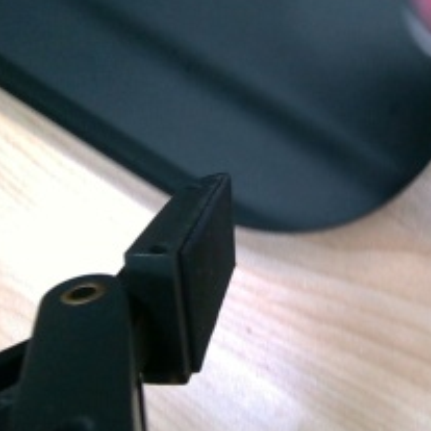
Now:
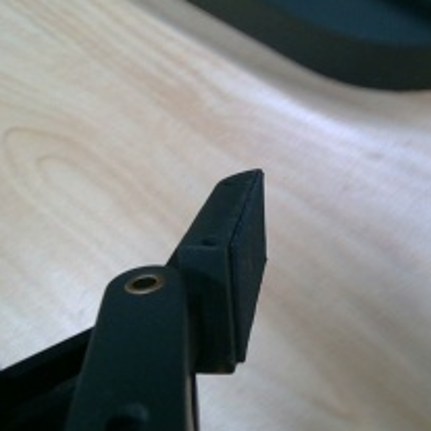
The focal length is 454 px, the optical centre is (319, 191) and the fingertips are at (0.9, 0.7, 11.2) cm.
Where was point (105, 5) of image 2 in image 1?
[21, 144]
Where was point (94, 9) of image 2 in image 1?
[12, 149]
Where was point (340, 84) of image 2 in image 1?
[241, 229]
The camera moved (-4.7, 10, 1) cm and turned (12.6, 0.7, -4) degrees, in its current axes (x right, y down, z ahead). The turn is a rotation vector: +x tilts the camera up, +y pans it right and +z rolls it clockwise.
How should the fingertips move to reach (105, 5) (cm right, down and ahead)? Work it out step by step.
Same point in image 1: (21, 144)
Lens distortion: small
Without the rotation = (21, 144) rotated by (-12.6, -0.7, 4) degrees = (15, 223)
Shift in y = 223 - 5 = 218 px
Pixels from centre = 223 - 191 = 32 px
Depth = (focal length × move down - pixels from centre × move ahead) / shift = (454 × 10 - 32 × 1) / 218 = (4540 - 32) / 218 = 4508 / 218 = 20.7 cm
Right of the camera ≈ -9.9 cm
Down from the camera ≈ -8.6 cm
From the fingertips = (right, down, depth) - fingertips = (-9.9, -8.6, 20.7) - (0.9, 0.7, 11.2) = (-10.8, -9.3, 9.5) cm
Between the fingers? no
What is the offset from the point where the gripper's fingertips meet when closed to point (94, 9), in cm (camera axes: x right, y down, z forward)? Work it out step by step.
Same point in image 1: (12, 149)
Lens distortion: small
Without the rotation = (12, 149) rotated by (-12.6, -0.7, 4) degrees = (4, 227)
Shift in y = 227 - 9 = 218 px
Pixels from centre = 227 - 191 = 36 px
Depth = (focal length × move down - pixels from centre × move ahead) / shift = (454 × 10 - 36 × 1) / 218 = (4540 - 36) / 218 = 4504 / 218 = 20.7 cm
Right of the camera = (x - centre x) × depth / focal length = (94 - 319) × 20.7 / 454 = -10.3 cm
Down from the camera = (y - centre y) × depth / focal length = (9 - 191) × 20.7 / 454 = -8.3 cm
From the fingertips = (right, down, depth) - fingertips = (-10.3, -8.3, 20.7) - (0.9, 0.7, 11.2) = (-11.2, -9.0, 9.5) cm
Between the fingers? no
